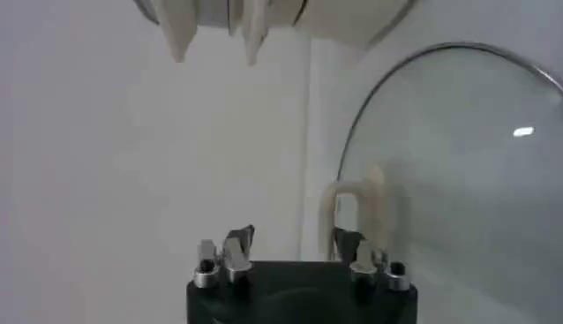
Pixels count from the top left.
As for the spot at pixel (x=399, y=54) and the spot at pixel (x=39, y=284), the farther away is the spot at pixel (x=39, y=284).
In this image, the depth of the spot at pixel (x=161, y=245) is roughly 50.8 cm.
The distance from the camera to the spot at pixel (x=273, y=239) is 54.8 cm.
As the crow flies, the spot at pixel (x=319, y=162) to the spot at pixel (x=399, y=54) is 23.6 cm.
